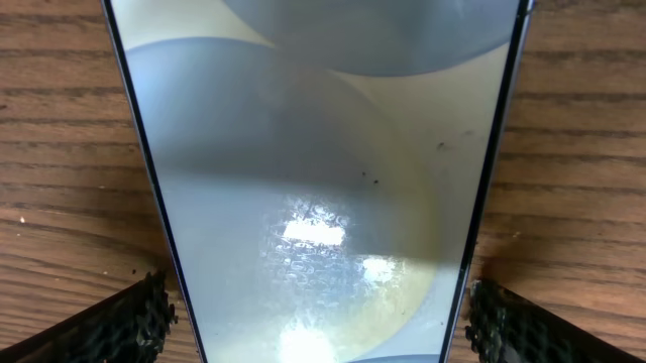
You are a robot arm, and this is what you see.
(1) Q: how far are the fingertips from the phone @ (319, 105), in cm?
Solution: Roughly 5.7 cm
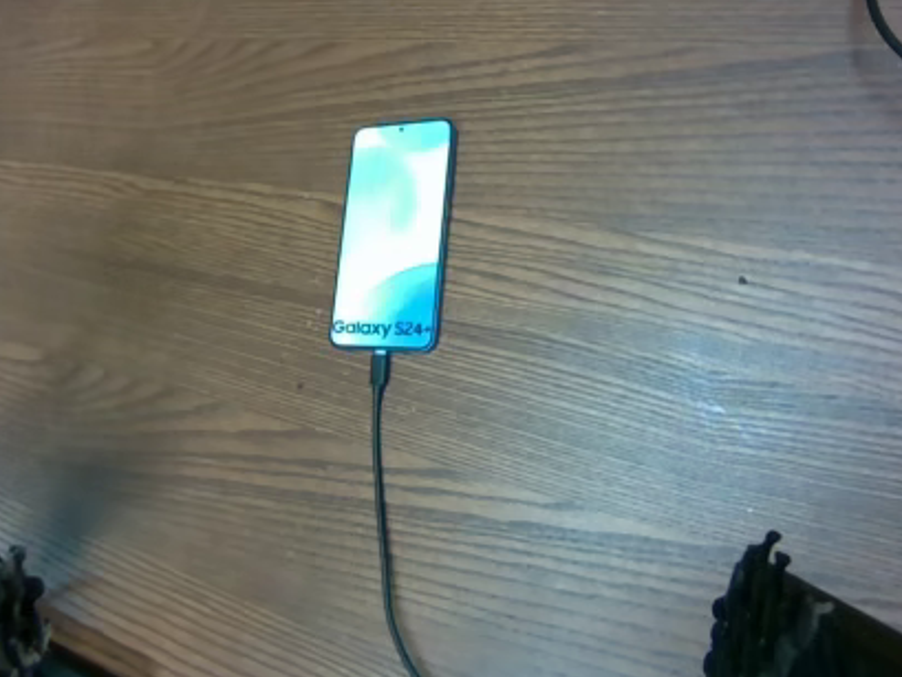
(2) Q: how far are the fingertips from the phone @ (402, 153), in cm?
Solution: Roughly 42.4 cm
